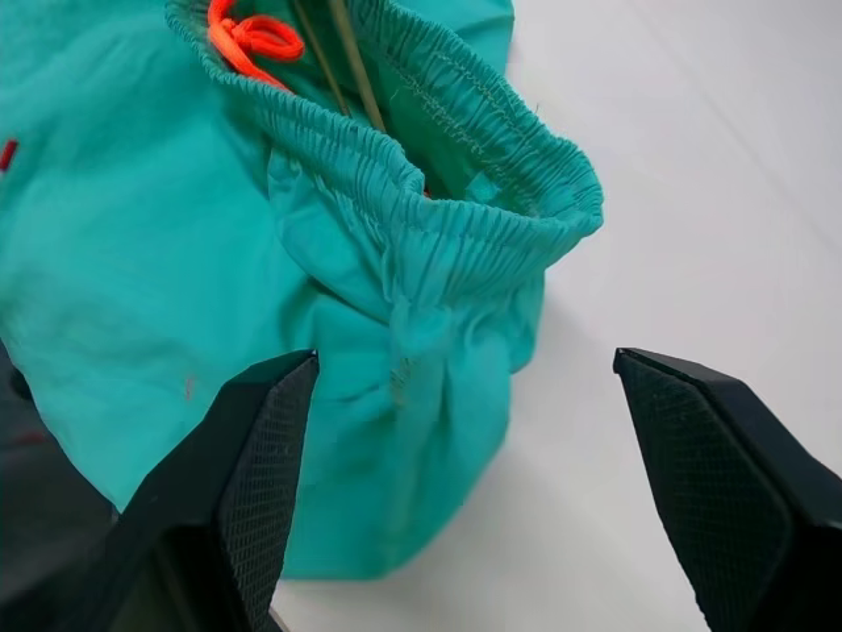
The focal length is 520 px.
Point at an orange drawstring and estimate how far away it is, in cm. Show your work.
Location: (265, 36)
Edges: (208, 23), (292, 61)
Apparent span = √((292 - 208)² + (61 - 23)²) = 92 px
True span ≈ 3.1 cm
Depth = focal length · true span / apparent span = 520 · 3.1 / 92 = 17.5 cm
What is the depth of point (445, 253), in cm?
11.6
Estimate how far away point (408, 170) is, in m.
0.121
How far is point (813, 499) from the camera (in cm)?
5.8
